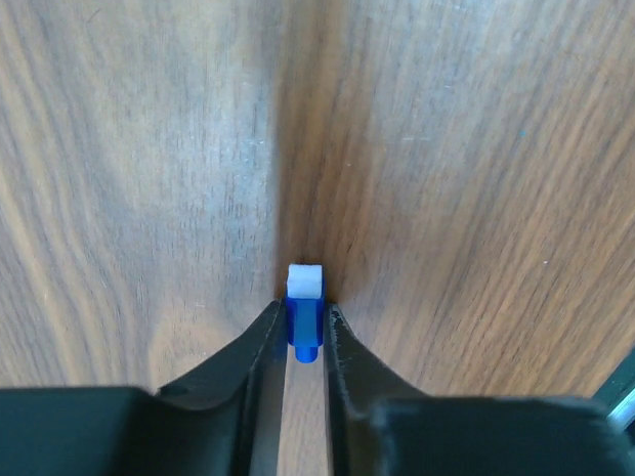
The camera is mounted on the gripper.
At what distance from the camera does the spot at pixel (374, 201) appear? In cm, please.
12.4
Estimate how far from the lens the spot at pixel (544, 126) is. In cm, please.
10.9
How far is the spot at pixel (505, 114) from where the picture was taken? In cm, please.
10.8
